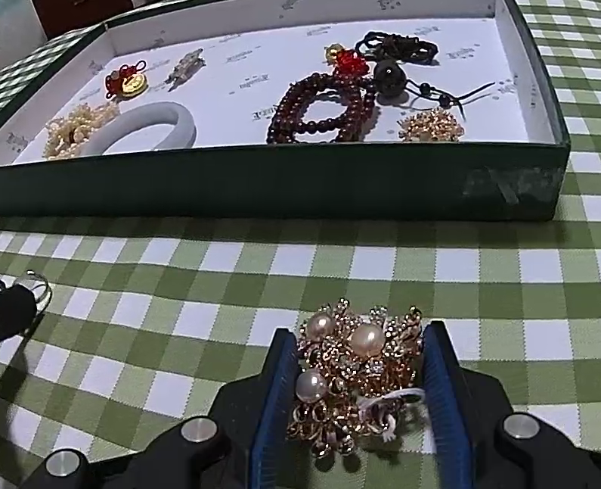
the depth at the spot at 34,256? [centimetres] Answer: 20.2
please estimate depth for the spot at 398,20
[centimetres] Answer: 29.2
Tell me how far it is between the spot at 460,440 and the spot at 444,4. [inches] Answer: 11.6
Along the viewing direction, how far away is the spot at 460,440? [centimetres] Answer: 7.4
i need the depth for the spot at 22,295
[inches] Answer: 6.3
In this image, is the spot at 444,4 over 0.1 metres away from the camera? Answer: Yes.
